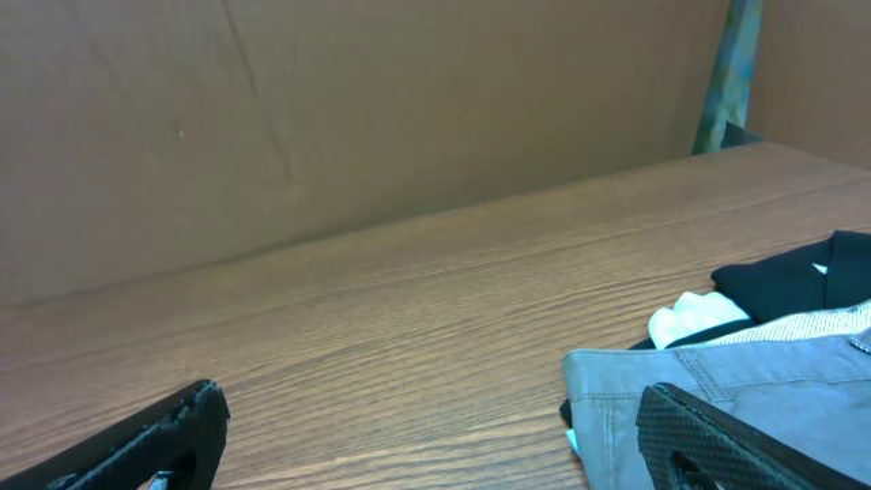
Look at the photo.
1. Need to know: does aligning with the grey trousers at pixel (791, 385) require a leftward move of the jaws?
nope
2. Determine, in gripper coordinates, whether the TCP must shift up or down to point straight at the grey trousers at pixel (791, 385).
down
